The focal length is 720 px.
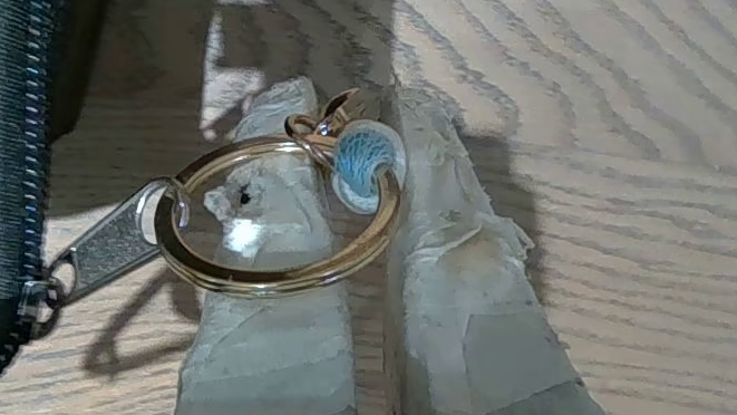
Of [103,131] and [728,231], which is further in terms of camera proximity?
[728,231]

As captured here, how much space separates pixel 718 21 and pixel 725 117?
0.041m

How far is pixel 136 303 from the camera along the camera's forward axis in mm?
274

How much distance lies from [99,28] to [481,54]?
0.477 feet

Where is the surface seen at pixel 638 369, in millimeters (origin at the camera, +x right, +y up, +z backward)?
(119, -72, -344)

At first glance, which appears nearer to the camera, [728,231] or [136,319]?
[136,319]

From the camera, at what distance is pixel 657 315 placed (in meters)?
0.338

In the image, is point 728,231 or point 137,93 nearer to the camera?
point 137,93

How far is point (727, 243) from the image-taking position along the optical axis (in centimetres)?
33.7

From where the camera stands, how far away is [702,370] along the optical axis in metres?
0.353

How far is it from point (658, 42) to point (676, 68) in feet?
0.045

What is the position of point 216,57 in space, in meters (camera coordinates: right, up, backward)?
(-0.057, 0.055, -0.256)

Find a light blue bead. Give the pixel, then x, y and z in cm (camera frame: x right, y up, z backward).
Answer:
(368,158), at (-0.1, 0.7, -10.4)

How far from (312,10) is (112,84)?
7.9 cm

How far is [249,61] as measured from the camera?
0.260 metres

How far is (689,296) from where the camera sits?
339 mm

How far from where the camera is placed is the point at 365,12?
267 mm

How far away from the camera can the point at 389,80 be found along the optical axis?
0.278 metres
